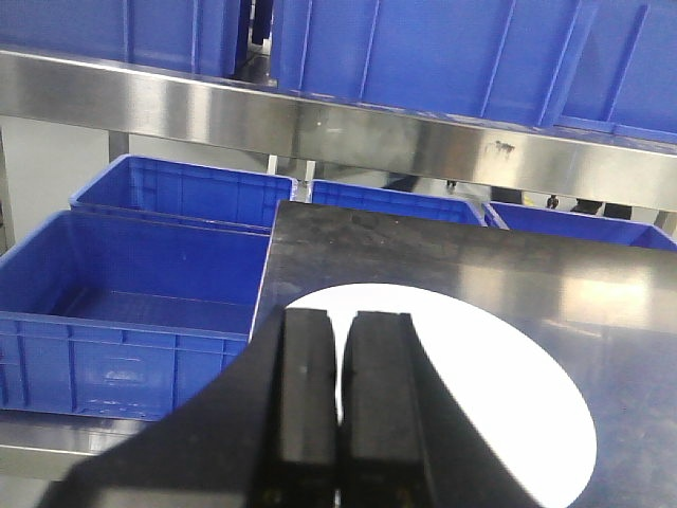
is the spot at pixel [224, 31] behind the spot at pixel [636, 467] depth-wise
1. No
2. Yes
2
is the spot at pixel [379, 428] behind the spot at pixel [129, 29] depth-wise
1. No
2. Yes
1
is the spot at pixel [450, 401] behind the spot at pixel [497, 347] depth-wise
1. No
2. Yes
1
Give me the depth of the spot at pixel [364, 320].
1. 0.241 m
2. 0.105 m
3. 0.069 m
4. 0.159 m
2
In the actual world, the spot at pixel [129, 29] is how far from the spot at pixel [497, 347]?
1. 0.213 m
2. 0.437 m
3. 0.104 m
2
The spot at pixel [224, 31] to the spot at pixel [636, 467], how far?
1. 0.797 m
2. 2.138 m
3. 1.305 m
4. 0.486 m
4
